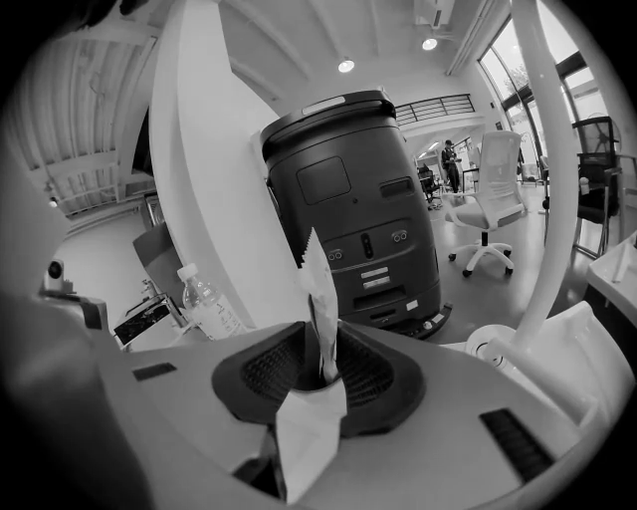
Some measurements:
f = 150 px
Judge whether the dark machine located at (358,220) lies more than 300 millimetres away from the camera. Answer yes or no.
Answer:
yes
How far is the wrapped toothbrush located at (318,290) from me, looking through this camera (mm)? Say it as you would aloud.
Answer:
ninety-eight millimetres
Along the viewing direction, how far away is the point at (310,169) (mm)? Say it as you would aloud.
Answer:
four hundred forty millimetres
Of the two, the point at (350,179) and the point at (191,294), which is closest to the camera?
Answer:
the point at (191,294)
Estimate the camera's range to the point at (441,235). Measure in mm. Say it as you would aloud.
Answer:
one thousand five hundred thirty-four millimetres
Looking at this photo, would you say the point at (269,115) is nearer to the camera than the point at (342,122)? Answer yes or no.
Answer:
no
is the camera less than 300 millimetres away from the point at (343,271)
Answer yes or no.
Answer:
no
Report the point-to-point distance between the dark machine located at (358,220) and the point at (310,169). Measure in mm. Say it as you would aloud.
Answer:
two hundred twenty-two millimetres
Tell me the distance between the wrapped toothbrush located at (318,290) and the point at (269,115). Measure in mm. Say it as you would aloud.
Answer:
three thousand fifty-one millimetres
